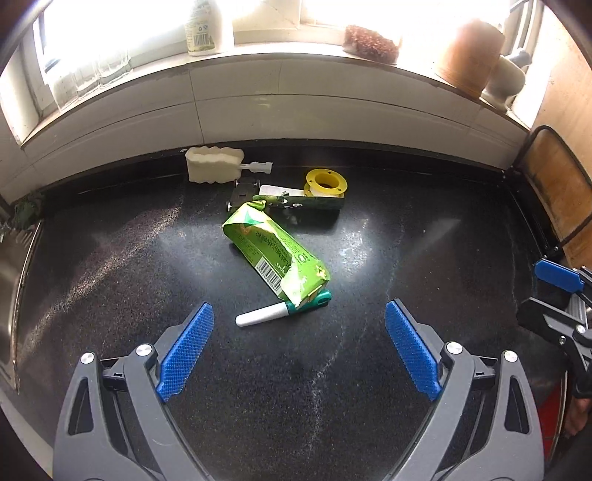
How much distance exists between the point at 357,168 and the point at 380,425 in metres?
0.36

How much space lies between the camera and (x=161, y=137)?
0.27m

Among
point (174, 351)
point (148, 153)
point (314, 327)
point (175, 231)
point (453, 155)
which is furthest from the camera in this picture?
point (453, 155)

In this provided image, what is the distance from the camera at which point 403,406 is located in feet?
0.56

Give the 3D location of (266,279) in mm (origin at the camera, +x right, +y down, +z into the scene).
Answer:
(-32, 43, 237)

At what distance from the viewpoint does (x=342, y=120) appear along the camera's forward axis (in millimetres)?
289

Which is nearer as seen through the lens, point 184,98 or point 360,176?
point 184,98

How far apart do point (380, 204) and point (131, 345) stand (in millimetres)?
372

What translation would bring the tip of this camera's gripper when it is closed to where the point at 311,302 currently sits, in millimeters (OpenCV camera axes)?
(15, 27, 87)

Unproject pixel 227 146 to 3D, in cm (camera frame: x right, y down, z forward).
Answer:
(-10.0, -13.5, 30.1)

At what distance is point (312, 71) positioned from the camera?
223 millimetres

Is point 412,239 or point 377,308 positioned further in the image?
point 412,239

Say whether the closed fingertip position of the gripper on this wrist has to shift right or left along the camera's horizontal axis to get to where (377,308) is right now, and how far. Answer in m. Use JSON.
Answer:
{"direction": "right", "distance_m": 0.089}

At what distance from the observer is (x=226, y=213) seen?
0.28 metres

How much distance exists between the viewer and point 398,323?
0.307 feet

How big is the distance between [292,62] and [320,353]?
325 mm

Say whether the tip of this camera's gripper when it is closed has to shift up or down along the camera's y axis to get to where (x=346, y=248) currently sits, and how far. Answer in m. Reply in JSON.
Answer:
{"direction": "up", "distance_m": 0.024}

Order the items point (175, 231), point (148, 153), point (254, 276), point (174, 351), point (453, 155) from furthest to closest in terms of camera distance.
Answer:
point (453, 155)
point (148, 153)
point (175, 231)
point (254, 276)
point (174, 351)

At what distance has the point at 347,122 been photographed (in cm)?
29.3

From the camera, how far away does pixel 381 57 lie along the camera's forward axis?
0.669 feet

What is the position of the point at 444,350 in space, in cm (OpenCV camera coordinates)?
(5.5, 4.1, 6.4)

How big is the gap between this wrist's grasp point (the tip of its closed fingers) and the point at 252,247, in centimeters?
12.1

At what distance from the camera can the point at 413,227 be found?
293 millimetres

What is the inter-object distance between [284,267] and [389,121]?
0.866 feet

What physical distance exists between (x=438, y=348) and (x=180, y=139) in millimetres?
370

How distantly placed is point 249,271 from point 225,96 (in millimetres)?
224

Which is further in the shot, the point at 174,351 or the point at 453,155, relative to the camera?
the point at 453,155
